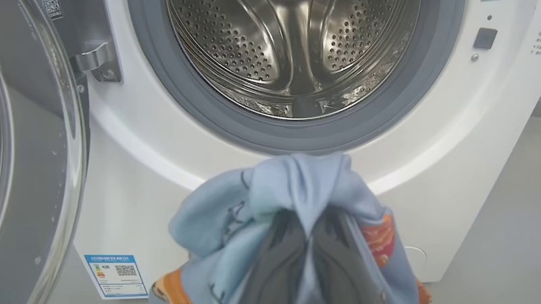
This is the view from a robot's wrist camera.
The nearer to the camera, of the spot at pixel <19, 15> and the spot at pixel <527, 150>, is the spot at pixel <19, 15>.
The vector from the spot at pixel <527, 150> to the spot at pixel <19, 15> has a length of 125.3cm.
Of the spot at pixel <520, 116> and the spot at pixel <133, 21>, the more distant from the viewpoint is the spot at pixel <520, 116>.
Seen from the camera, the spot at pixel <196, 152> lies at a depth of 41.0cm.
